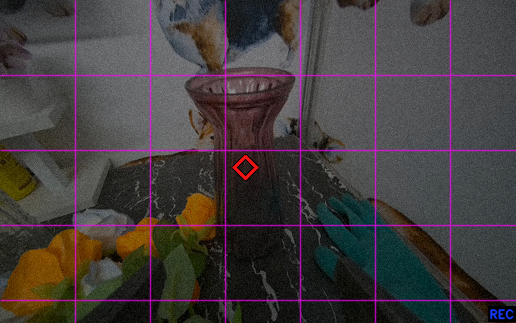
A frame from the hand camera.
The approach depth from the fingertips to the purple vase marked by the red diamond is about four inches.
